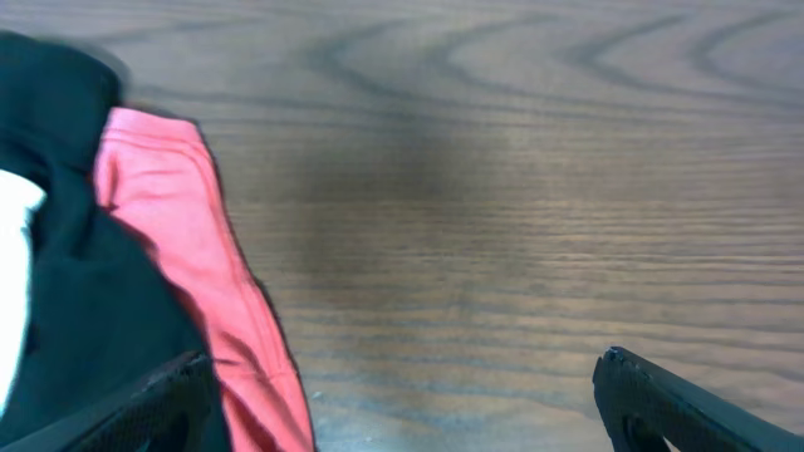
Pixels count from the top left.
Is the black cloth garment seen at column 113, row 328 further left than the gripper is? True or false?
Answer:
true
What's the approach distance from the fingertips to the coral-red cloth garment seen at column 157, row 192?
Answer:
It's 16cm.
Left of the end effector or right of it, where's the coral-red cloth garment seen at column 157, row 192?
Answer:
The answer is left.
Project the fingertip-to-black cloth garment seen at column 113, row 328 vector onto the approach axis: how long is it?
Answer:
That'd be 10cm.
